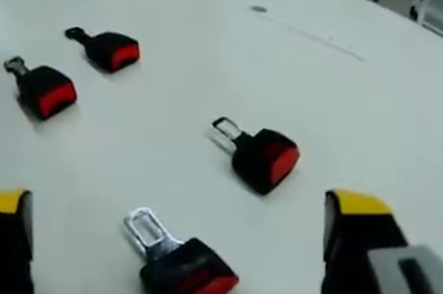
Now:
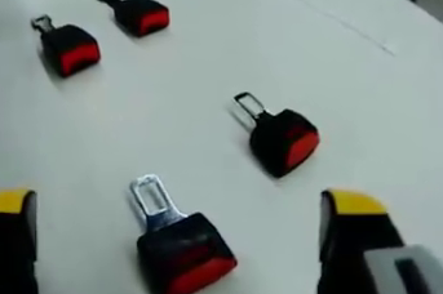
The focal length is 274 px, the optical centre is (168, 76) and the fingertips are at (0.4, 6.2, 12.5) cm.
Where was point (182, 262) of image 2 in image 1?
[186, 285]
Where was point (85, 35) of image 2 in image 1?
[60, 75]
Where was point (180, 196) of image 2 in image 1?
[172, 225]
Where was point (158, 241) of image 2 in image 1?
[160, 270]
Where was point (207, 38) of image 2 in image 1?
[178, 67]
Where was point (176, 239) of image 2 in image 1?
[176, 265]
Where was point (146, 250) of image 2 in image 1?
[150, 280]
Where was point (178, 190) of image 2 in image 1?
[170, 218]
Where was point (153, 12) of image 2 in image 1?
[123, 46]
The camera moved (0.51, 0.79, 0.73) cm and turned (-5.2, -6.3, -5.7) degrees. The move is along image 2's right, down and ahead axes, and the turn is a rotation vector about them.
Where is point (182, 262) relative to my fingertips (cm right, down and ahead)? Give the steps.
In image 1: (186, 285)
Lens distortion: too large to triangulate
Depth ≈ 12.3 cm
Right of the camera ≈ 0.7 cm
Down from the camera ≈ 10.1 cm
Offset = (right, down, depth) − fingertips = (0.7, 10.1, 12.3) − (0.4, 6.2, 12.5) = (0.3, 3.9, -0.2) cm
Would the fingertips close on that exact spot? no
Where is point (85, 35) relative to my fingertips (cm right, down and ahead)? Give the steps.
In image 1: (60, 75)
Lens distortion: too large to triangulate
Depth ≈ 28.3 cm
Right of the camera ≈ -8.9 cm
Down from the camera ≈ -4.4 cm
Offset = (right, down, depth) − fingertips = (-8.9, -4.4, 28.3) − (0.4, 6.2, 12.5) = (-9.3, -10.6, 15.8) cm
Would the fingertips close on that exact spot? no
